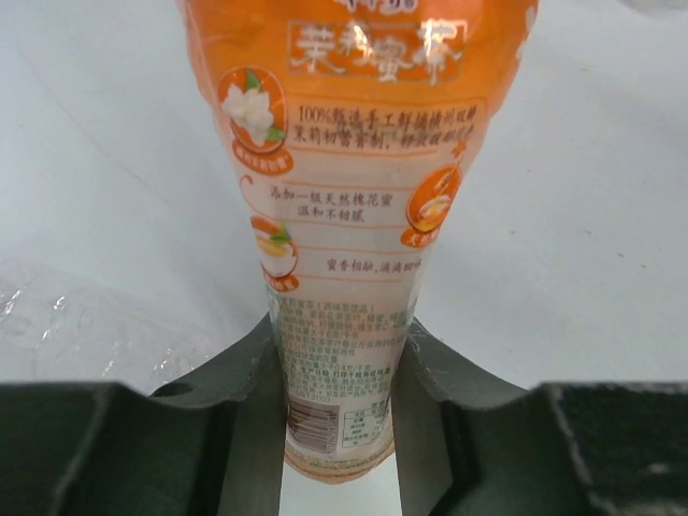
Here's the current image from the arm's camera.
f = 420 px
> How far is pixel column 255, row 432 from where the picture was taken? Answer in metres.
about 0.080 meters
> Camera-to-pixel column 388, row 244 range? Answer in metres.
about 0.077 meters
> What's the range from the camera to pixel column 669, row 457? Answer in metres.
about 0.031 meters
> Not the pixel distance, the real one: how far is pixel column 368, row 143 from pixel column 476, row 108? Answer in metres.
about 0.017 meters
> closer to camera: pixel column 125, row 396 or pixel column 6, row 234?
pixel column 125, row 396
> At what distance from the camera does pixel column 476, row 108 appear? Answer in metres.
about 0.062 meters
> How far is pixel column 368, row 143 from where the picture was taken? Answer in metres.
about 0.063 meters
